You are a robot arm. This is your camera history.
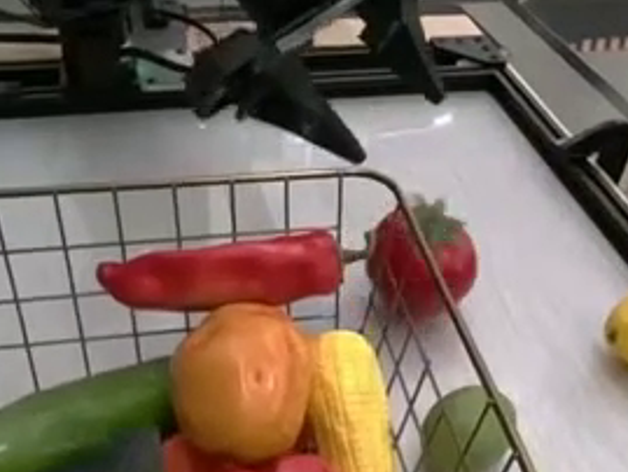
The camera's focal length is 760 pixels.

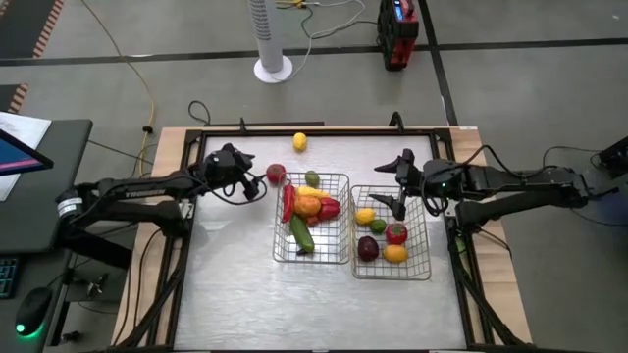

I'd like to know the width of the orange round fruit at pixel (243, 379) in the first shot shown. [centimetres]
6.1 cm.
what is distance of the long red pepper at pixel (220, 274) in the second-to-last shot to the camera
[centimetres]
36.9 cm.
